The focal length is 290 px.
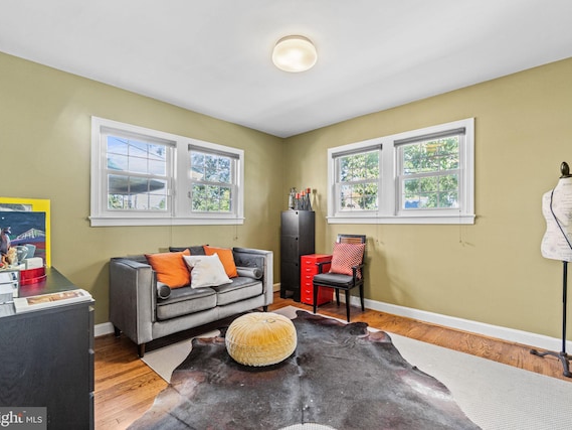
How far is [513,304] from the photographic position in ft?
9.11

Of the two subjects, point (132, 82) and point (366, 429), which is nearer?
point (366, 429)

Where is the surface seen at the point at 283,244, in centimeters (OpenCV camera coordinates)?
(-2, 45, 453)

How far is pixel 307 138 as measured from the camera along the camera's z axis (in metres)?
4.76

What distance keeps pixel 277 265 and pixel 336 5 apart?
12.4ft

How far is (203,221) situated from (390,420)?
3.11 meters

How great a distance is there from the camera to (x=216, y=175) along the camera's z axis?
13.9 feet

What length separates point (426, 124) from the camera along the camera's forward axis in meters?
3.39

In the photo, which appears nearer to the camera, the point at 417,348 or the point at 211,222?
the point at 417,348

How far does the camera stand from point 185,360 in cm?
251

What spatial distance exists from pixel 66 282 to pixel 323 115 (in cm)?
337

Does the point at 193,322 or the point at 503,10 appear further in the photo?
the point at 193,322

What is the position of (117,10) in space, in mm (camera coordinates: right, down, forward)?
(-1167, -1416, 2080)

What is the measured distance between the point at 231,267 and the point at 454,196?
8.96 feet

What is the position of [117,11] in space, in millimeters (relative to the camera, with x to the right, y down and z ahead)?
(-1173, -1415, 2090)

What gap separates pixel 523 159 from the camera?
2.73 metres

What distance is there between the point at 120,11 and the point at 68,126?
56.2 inches

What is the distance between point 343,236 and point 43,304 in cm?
329

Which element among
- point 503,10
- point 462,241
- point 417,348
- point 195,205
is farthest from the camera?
point 195,205

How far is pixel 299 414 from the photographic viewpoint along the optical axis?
178cm

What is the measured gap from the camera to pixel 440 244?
3.28 meters

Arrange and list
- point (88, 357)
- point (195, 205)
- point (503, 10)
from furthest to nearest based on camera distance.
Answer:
point (195, 205) → point (503, 10) → point (88, 357)

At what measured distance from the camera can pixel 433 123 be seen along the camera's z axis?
334 centimetres
